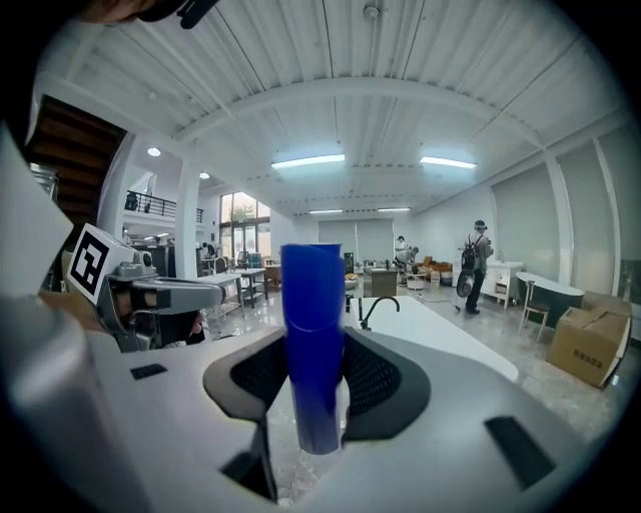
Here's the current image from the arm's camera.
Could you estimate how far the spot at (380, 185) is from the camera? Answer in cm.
~378.3 cm
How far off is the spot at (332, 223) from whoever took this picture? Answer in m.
~5.807 m
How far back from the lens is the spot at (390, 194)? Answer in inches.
~174.2 in
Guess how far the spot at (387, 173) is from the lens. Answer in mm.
~2828 mm
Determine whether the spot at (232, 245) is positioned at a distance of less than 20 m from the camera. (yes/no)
yes
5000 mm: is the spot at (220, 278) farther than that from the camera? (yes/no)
no
